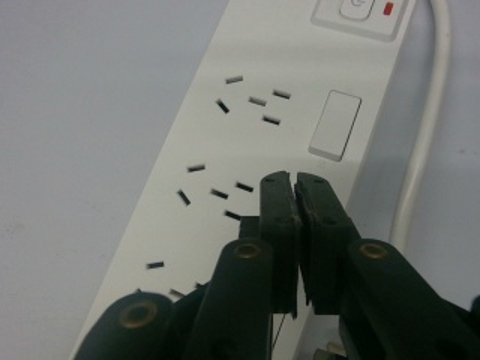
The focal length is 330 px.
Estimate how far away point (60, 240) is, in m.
0.17
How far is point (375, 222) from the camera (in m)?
0.15
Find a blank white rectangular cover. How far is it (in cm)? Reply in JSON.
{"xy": [335, 123], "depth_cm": 13.5}
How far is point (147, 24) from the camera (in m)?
0.19
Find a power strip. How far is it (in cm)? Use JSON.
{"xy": [261, 150], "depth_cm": 13.9}
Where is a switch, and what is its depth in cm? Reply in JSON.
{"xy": [357, 17], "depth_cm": 14.3}
